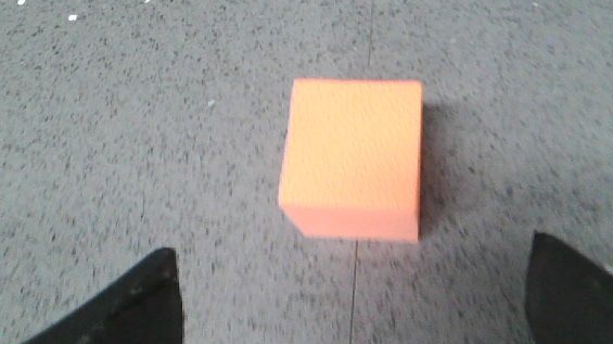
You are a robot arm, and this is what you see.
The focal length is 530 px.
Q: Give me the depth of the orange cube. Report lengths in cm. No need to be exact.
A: 23 centimeters.
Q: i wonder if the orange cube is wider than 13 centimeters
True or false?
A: False.
